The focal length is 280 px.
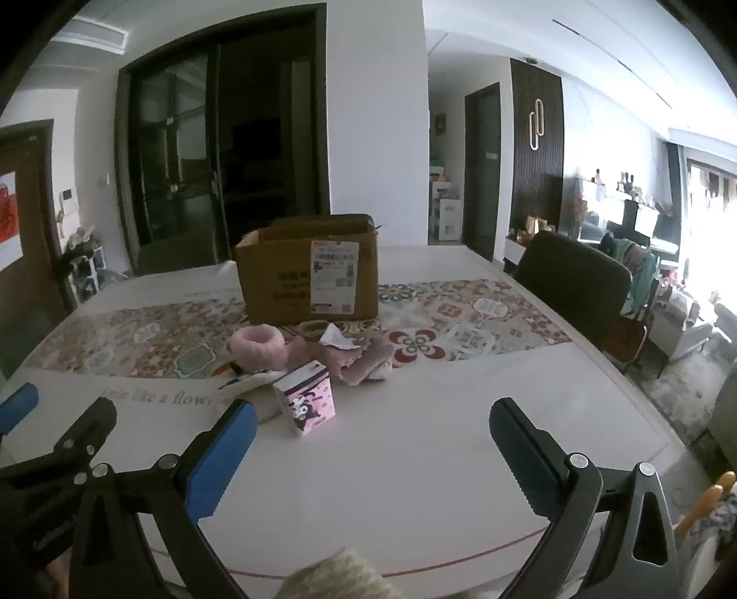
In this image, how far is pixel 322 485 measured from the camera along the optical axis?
0.234 meters

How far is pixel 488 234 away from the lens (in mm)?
3108

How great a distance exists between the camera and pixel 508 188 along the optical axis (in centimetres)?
238.4

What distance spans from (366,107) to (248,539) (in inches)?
70.91

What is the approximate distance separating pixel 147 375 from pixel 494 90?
3589 mm

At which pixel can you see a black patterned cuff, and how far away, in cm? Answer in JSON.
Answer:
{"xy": [244, 385], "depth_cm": 28.7}

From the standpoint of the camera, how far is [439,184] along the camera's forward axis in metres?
3.549

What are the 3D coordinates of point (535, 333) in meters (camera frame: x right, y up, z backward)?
(0.291, -0.029, -0.450)

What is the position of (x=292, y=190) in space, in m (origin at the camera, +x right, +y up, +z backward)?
(-0.522, 0.826, -1.664)

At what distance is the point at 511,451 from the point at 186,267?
3.584 ft

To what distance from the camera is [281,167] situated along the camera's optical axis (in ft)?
5.189

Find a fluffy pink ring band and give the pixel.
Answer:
(258,343)

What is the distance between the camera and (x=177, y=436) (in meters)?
0.267

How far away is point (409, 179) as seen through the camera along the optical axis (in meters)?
1.553

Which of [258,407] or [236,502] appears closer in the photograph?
[236,502]

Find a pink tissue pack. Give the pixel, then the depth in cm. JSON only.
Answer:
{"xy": [307, 401], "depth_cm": 26.9}

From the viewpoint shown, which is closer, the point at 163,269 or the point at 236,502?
the point at 236,502

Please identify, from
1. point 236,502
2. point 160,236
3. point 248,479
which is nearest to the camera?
point 236,502

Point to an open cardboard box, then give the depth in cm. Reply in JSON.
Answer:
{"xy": [309, 272], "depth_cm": 44.6}

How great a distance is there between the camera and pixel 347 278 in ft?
1.509

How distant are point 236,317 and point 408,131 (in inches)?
58.39
